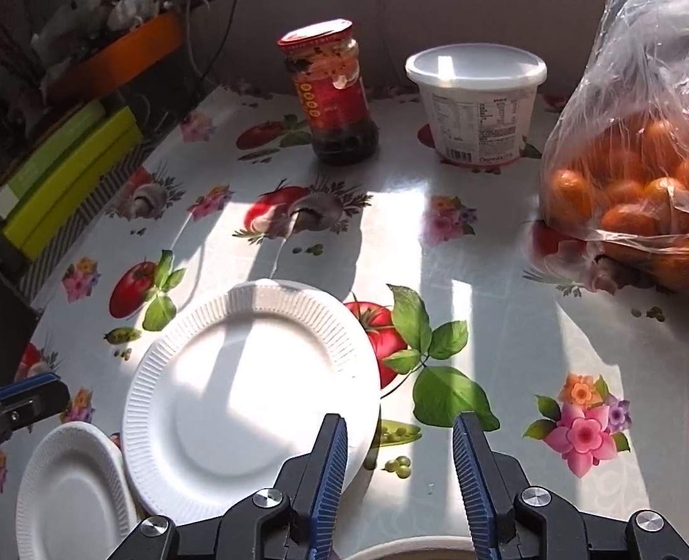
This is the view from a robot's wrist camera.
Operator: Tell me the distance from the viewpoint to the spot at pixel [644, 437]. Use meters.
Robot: Roughly 0.144 m.
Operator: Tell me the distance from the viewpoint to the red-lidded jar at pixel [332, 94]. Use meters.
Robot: Roughly 0.308 m.
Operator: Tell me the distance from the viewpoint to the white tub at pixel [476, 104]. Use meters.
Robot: Roughly 0.259 m.
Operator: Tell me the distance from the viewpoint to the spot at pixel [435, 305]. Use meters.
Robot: Roughly 0.235 m.
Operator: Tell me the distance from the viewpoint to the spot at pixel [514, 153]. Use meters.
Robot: Roughly 0.303 m.
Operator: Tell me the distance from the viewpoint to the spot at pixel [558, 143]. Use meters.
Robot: Roughly 0.213 m.
